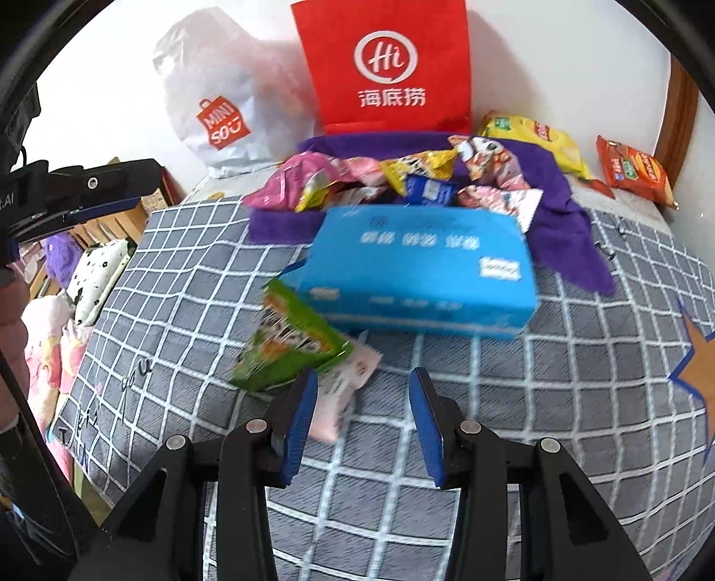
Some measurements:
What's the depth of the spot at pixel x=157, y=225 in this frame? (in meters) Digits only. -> 0.359
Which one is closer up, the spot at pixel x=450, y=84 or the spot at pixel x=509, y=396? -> spot at pixel x=509, y=396
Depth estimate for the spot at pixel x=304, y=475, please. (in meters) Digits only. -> 0.153
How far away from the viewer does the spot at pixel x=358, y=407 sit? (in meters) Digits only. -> 0.178
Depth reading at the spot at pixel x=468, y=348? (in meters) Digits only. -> 0.189
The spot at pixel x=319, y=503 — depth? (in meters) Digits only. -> 0.140
